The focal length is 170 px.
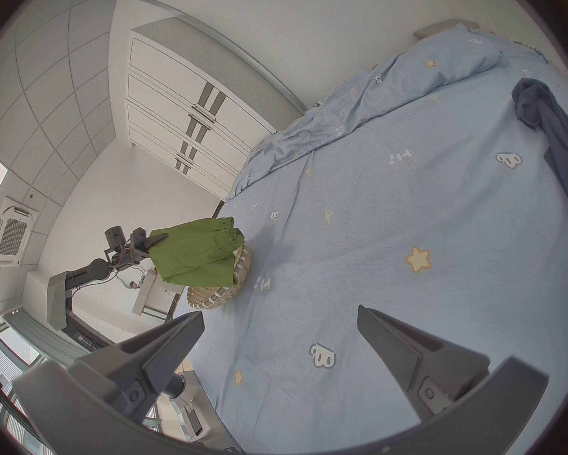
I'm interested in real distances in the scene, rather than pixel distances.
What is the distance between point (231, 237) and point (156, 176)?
333.3cm

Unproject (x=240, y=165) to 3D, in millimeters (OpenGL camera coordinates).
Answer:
(-453, 661, -1675)

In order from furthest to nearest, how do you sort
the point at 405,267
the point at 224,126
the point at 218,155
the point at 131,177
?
the point at 131,177 > the point at 218,155 > the point at 224,126 > the point at 405,267

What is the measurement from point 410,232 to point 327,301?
0.18 metres

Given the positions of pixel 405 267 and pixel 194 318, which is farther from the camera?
pixel 405 267

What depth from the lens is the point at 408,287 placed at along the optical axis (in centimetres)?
18.9

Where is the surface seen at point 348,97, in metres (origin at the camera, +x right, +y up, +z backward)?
(0.244, 0.484, -0.509)

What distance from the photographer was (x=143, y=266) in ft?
8.45

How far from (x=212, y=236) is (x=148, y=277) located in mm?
3223

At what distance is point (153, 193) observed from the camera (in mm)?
2579

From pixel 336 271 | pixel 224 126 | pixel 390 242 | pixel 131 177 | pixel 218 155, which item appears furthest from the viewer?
pixel 131 177

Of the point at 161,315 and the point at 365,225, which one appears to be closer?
the point at 365,225

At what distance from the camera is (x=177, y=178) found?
2806 millimetres

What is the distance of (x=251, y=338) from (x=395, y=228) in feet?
1.24

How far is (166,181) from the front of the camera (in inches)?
106.27

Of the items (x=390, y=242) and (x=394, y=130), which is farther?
(x=394, y=130)

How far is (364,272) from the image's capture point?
9.87 inches

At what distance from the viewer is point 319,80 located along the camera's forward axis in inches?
45.05

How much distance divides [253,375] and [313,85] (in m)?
1.85

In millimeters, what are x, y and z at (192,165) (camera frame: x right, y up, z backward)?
(-1158, 793, -1882)

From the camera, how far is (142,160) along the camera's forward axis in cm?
243.5

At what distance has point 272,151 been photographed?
0.81m

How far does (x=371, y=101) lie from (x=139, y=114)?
7.077 ft
